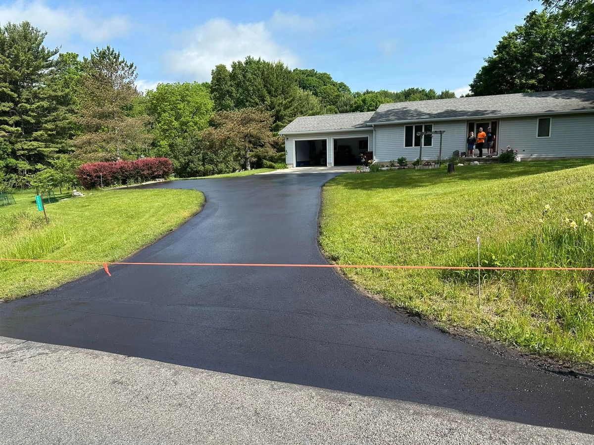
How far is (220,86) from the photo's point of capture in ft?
170

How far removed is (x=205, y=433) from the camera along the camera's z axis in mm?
2727

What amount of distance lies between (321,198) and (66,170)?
629 inches

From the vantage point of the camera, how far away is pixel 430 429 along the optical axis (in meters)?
2.64

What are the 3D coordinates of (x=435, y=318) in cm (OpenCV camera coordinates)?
(155, 107, 436)

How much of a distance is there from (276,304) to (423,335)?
189cm

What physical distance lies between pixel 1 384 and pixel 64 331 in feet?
3.95

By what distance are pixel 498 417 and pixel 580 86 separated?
35.6 metres

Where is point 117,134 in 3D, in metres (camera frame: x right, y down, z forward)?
(-12.43, -6.08, 27.05)

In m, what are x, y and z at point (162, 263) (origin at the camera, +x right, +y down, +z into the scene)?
(-2.51, 0.76, 7.30)

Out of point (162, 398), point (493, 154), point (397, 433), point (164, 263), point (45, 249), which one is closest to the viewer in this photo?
point (397, 433)

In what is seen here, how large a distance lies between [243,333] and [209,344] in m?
0.39

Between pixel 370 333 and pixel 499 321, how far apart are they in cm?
136

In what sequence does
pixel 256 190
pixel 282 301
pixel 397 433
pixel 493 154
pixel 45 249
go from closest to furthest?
pixel 397 433, pixel 282 301, pixel 45 249, pixel 256 190, pixel 493 154

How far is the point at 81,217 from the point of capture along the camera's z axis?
38.8 feet

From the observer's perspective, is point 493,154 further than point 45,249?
Yes

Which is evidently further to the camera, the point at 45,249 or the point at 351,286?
the point at 45,249

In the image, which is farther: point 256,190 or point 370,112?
point 370,112

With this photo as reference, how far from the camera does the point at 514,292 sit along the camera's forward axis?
4.68 meters

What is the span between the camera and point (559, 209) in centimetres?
627

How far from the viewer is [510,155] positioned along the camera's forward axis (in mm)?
19156

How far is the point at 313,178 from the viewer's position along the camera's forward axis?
19.6m

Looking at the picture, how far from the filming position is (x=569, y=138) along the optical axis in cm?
2084
